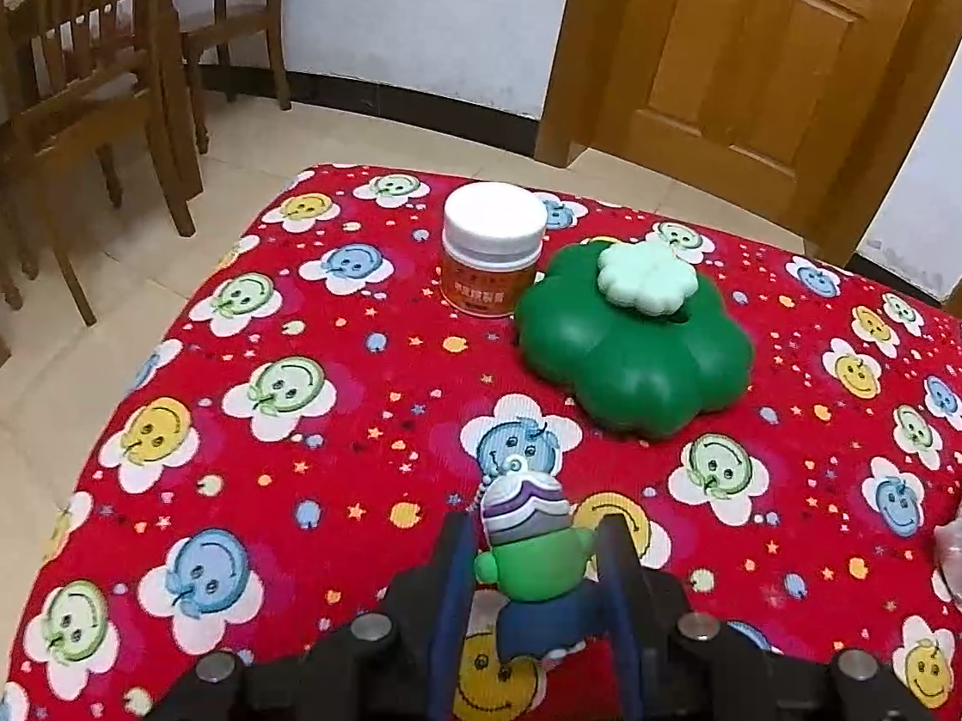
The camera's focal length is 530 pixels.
Is a finger opening of 3.8 in too small for the white-capped orange jar? Return JSON. -> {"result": false}
Using the wrist camera's axes, express the position of the white-capped orange jar at (493, 254) relative to the green clover-shaped box at (635, 349) as left/right, up/down and forward/back distances. Answer in inches. Count right and up and forward as positive. Return JSON. -> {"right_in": -2.0, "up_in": 1.4, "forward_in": 0.3}
